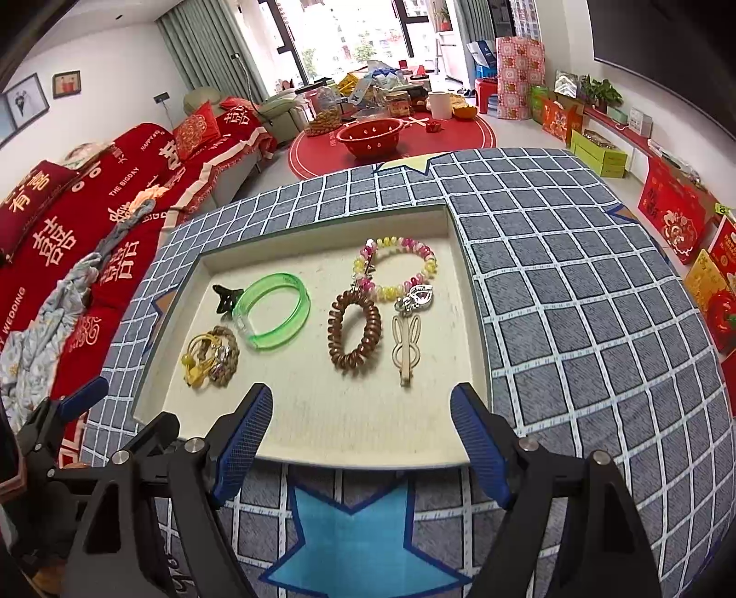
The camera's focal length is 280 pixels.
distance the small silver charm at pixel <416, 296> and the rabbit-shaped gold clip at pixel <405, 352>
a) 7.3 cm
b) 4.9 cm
b) 4.9 cm
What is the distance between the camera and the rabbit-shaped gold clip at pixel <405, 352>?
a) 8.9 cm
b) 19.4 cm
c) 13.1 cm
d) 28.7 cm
b) 19.4 cm
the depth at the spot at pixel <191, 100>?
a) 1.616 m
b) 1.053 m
a) 1.616 m
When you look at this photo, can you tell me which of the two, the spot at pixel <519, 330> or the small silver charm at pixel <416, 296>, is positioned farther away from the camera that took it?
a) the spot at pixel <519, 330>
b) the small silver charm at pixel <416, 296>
b) the small silver charm at pixel <416, 296>
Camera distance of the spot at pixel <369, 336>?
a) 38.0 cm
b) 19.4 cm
b) 19.4 cm
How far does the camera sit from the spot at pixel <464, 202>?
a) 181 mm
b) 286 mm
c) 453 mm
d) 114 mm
b) 286 mm
